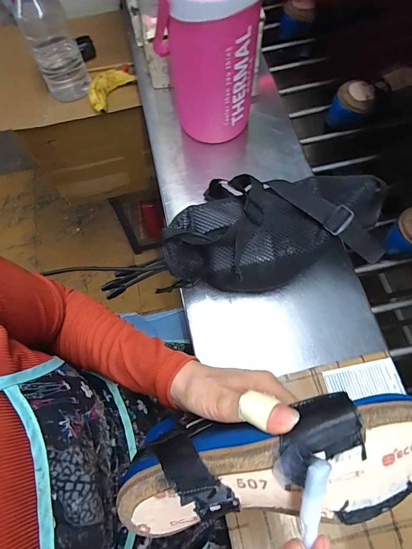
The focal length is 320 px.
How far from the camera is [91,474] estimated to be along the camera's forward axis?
21.2cm

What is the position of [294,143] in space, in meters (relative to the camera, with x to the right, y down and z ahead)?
(0.143, -0.212, 0.535)

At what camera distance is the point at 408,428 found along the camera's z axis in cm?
20.1

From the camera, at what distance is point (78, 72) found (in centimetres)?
70.9

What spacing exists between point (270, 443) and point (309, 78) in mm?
683

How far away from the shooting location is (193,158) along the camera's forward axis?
0.530 m

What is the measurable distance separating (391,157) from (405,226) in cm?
18.1

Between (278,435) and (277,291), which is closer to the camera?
(278,435)

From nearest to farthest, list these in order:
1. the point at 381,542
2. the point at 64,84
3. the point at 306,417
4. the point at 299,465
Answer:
the point at 299,465
the point at 306,417
the point at 381,542
the point at 64,84

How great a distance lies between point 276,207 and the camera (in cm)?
38.3

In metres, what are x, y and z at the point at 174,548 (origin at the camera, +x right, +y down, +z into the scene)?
(-0.039, 0.341, 0.390)

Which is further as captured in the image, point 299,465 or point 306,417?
point 306,417

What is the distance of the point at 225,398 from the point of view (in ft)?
0.764

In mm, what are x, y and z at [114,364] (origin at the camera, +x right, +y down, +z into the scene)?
(-90, 89, 311)

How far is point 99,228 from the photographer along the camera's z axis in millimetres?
1417

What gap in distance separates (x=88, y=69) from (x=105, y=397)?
767 millimetres

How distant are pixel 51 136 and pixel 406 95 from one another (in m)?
0.697

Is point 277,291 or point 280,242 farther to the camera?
point 277,291

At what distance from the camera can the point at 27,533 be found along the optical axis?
0.566 feet

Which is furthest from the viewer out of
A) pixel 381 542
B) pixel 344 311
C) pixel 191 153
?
pixel 191 153

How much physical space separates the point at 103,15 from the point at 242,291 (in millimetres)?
829

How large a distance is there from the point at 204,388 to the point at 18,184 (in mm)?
1667

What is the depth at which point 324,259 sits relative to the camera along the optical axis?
45.0 centimetres
